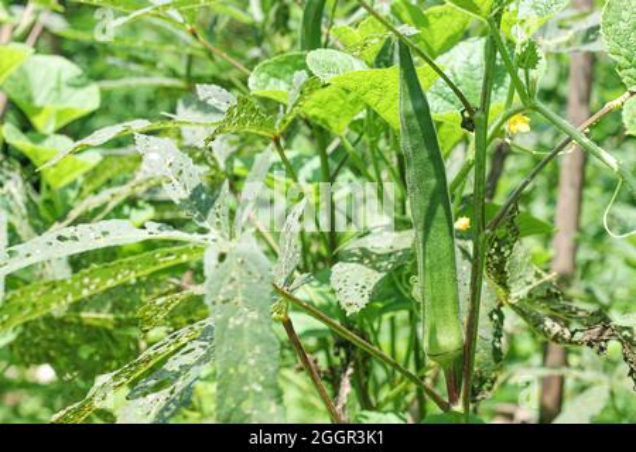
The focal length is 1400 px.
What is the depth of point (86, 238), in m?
0.695
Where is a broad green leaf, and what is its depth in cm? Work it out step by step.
Location: (243, 334)
Opposite edges: (236, 245), (250, 421)
Size in the image = sqrt((250 - 236)**2 + (421 - 245)**2) = 177 px
Real size ~ 7.5 cm
Depth = focal length * real size / size in the image = 1400 * 7.5 / 177 = 59.3 cm
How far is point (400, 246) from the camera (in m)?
0.824
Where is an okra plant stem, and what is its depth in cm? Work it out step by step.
Location: (479, 216)
Opposite edges: (465, 414), (496, 27)
Size in the image = sqrt((496 - 465)**2 + (414 - 27)**2) = 388 px
Real size ~ 19.6 cm
Depth = focal length * real size / size in the image = 1400 * 19.6 / 388 = 70.7 cm
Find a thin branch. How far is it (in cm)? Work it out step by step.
Location: (363, 346)
Opposite edges: (273, 284), (450, 406)
Size in the image = sqrt((450 - 273)**2 + (406 - 284)**2) = 215 px
Real size ~ 11.3 cm
Depth = focal length * real size / size in the image = 1400 * 11.3 / 215 = 73.6 cm
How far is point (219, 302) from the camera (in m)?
0.598
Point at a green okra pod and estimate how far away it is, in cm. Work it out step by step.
Location: (430, 221)
Opposite edges: (402, 43), (450, 367)
Size in the image = sqrt((450 - 402)**2 + (367 - 43)**2) = 328 px
Real size ~ 16.8 cm
Depth = focal length * real size / size in the image = 1400 * 16.8 / 328 = 71.7 cm
